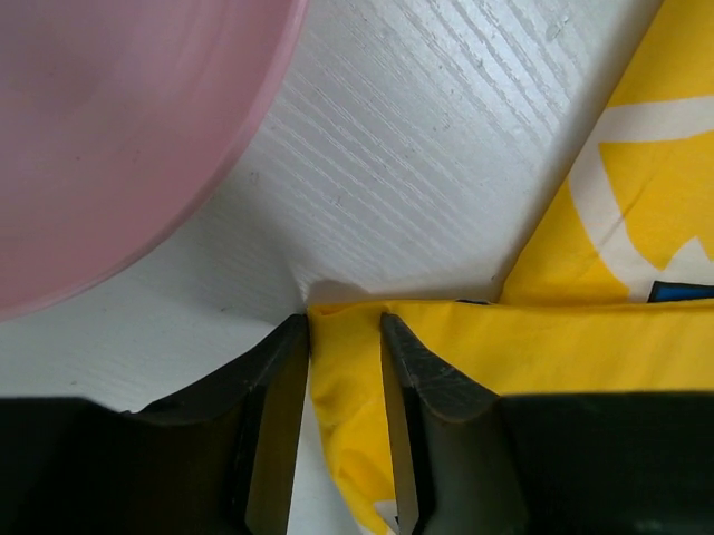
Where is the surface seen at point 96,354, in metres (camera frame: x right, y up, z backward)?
(-0.086, -0.027, -0.141)

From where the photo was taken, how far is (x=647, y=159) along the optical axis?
0.127 metres

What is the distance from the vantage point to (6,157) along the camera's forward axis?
0.340 ft

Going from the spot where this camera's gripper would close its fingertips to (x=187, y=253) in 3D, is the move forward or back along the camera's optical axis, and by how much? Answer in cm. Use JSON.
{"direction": "back", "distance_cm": 2.1}

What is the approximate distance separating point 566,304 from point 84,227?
146 mm

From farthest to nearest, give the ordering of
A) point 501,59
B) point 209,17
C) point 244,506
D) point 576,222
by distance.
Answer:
1. point 576,222
2. point 501,59
3. point 209,17
4. point 244,506

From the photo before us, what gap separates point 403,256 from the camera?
0.469 feet

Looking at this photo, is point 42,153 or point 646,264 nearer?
point 42,153

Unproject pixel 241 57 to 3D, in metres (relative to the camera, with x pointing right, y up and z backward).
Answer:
(-0.027, 0.049, -0.098)

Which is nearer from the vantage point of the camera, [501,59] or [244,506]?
[244,506]

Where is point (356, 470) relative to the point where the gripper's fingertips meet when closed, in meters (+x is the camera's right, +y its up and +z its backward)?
(0.004, -0.062, -0.022)

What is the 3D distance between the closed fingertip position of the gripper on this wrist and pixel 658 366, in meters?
0.113

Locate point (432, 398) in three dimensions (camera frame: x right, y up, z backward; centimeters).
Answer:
(1.2, -2.2, -7.5)

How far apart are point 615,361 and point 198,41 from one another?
0.524ft

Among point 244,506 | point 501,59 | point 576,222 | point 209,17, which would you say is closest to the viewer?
point 244,506

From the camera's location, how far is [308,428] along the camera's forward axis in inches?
7.05

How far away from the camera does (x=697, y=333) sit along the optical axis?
15.0 cm

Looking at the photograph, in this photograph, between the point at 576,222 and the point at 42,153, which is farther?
the point at 576,222

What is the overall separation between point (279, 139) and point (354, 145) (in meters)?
0.020

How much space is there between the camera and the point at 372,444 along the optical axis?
0.553ft

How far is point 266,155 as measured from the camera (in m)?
0.117

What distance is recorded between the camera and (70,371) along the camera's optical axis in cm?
14.3

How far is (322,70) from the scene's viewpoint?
109mm

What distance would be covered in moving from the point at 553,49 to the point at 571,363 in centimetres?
10.0

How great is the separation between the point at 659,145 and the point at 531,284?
0.054 metres

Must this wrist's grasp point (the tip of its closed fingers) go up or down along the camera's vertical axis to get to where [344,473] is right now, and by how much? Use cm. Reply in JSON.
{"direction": "down", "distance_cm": 6.2}

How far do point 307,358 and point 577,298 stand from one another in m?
0.092
